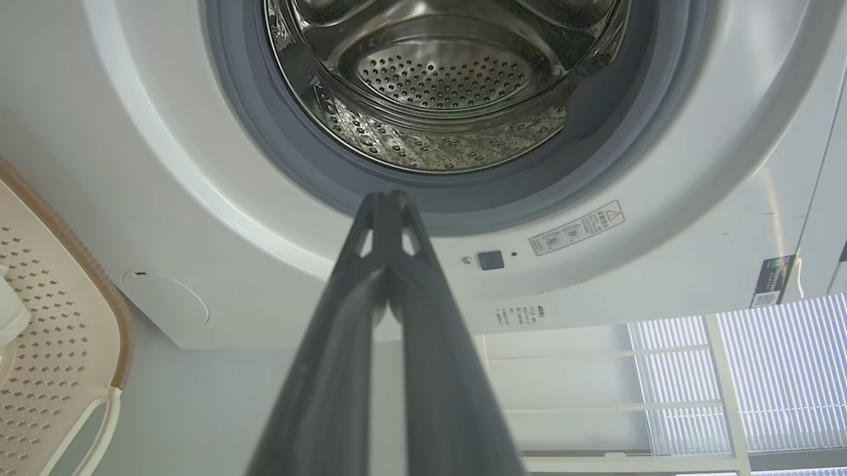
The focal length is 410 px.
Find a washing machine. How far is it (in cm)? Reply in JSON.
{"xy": [446, 46], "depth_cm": 67.3}
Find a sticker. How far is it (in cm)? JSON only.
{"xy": [603, 219], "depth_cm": 35.0}
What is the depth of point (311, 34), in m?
0.687
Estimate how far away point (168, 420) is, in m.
0.555
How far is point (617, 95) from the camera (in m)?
0.308
